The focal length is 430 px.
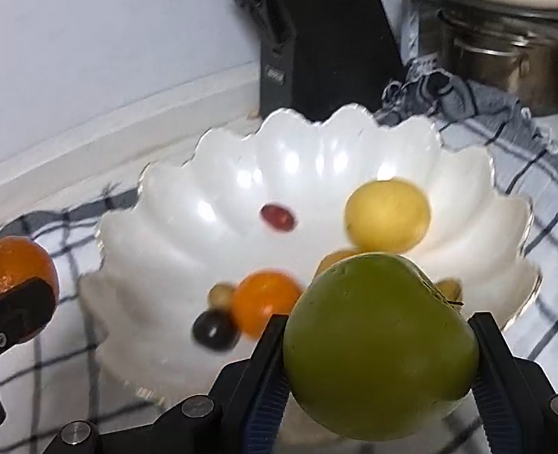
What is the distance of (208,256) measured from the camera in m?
0.34

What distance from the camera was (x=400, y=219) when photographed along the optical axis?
278mm

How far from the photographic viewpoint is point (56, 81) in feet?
1.41

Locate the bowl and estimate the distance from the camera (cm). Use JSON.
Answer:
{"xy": [150, 219], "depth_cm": 32.6}

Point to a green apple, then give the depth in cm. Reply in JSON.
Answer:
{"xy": [379, 345], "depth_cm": 8.6}

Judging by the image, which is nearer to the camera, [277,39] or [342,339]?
[342,339]

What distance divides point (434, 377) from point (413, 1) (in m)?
0.53

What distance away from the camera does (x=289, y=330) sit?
0.10 metres

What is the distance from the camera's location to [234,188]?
36.6cm

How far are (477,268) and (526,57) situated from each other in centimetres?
28.9

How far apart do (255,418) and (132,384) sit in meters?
0.14

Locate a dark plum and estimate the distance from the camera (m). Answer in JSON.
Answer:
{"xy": [214, 329], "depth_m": 0.261}

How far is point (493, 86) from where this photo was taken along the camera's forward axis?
0.43 m

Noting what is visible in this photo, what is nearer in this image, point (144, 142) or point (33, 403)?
point (33, 403)

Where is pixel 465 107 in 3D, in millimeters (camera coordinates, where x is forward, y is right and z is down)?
(435, 204, -134)

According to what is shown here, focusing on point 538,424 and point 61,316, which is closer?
point 538,424

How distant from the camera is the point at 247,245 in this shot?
347 mm

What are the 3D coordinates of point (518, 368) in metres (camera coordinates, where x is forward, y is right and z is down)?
(0.078, 0.049, 0.031)

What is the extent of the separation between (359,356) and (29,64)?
19.00 inches

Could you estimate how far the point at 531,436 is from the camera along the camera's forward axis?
2.36 inches
